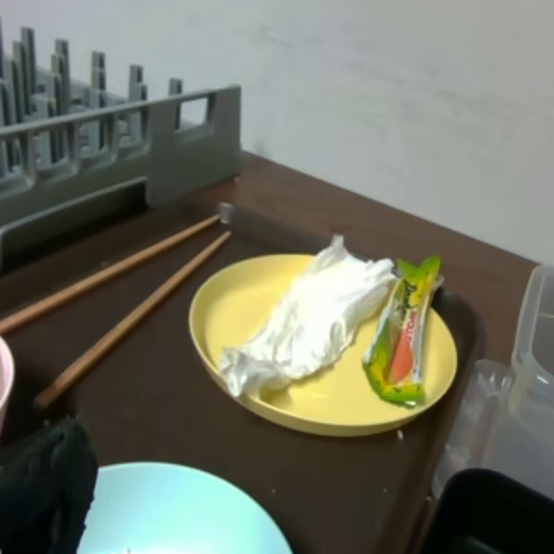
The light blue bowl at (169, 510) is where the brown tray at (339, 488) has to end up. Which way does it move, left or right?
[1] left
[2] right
[1]

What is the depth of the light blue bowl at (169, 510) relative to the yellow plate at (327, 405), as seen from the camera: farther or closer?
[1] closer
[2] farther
[1]

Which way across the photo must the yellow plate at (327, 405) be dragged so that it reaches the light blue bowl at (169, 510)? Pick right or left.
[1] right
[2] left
[2]

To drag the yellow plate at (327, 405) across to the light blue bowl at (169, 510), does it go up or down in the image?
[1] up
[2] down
[2]

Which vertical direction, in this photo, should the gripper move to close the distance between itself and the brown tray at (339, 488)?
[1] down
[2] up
[1]

